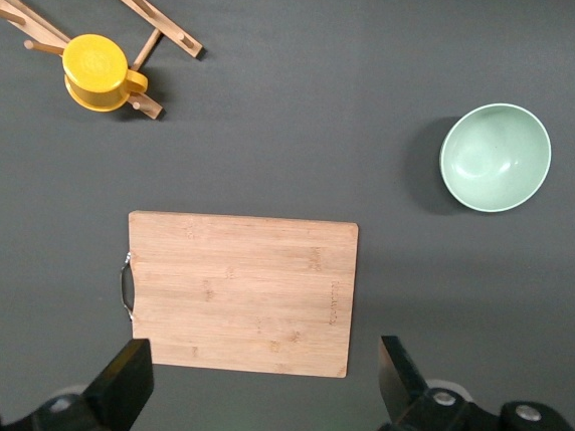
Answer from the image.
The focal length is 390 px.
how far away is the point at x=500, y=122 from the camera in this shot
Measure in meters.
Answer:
Looks like 0.503 m.
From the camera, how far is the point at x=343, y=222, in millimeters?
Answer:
557 mm from the camera.
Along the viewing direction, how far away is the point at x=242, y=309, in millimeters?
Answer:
The depth is 581 mm.
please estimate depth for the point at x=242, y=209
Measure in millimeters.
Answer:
I'd estimate 566 mm.
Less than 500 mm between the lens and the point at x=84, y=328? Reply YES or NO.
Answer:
NO
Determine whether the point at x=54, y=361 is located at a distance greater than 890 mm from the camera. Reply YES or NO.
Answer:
NO
